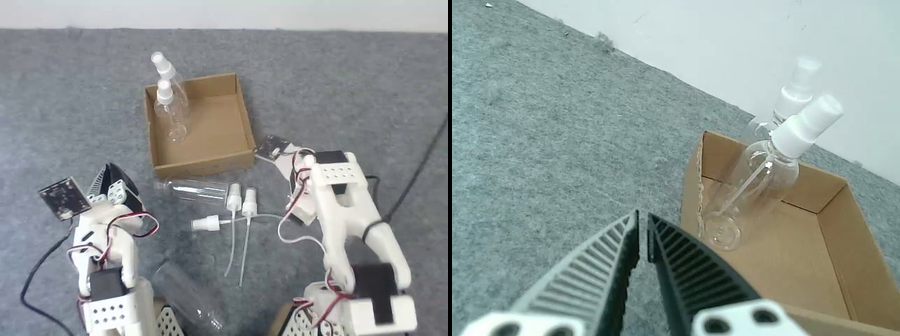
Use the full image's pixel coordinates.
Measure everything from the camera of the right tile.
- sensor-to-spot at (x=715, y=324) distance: 7.5 centimeters
